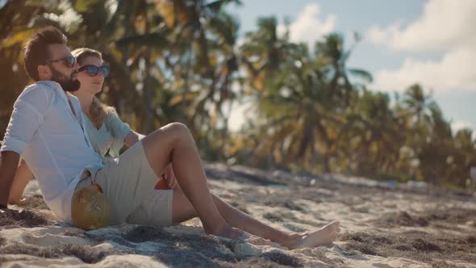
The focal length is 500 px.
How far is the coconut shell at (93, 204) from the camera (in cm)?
275.0
